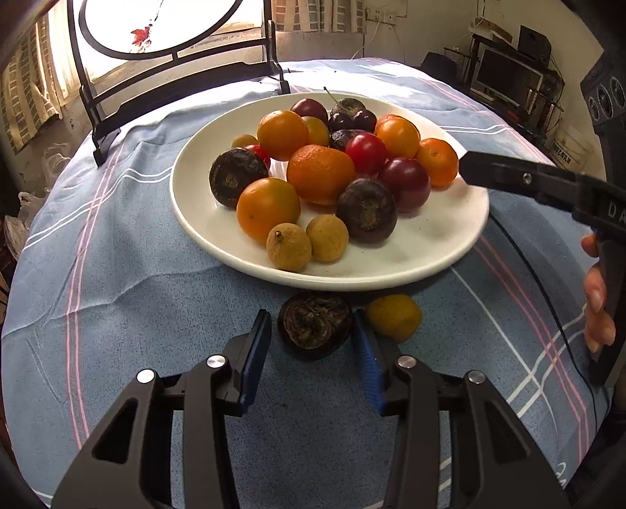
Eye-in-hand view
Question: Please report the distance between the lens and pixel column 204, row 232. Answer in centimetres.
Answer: 12.8

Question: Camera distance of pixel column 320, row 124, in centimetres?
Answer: 18.1

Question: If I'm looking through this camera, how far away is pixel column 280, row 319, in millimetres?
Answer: 114

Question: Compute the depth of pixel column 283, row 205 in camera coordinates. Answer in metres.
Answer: 0.129

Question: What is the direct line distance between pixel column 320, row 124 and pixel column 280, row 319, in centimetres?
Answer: 15.8

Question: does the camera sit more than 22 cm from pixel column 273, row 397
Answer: No

